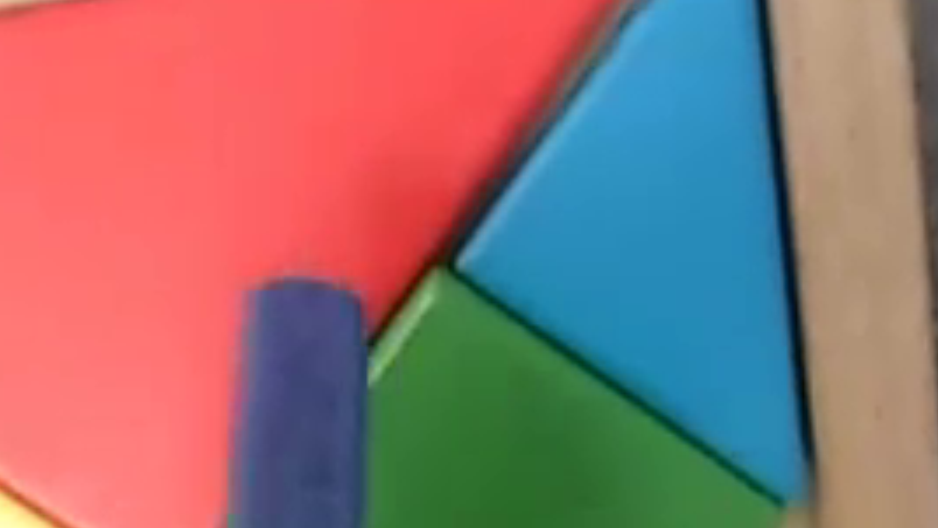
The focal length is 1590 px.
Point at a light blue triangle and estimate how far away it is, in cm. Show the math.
Pixel: (631, 236)
Opposite edges: (486, 214), (779, 185)
Size in the image = sqrt((779 - 486)^2 + (214 - 185)^2) = 294 px
True size: about 2.2 cm
Depth = focal length * true size / size in the image = 1590 * 2.2 / 294 = 11.9 cm
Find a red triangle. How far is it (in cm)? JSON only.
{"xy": [8, 218], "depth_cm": 12.9}
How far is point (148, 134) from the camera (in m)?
0.12
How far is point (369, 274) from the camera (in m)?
0.13
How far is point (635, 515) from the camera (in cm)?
13.0
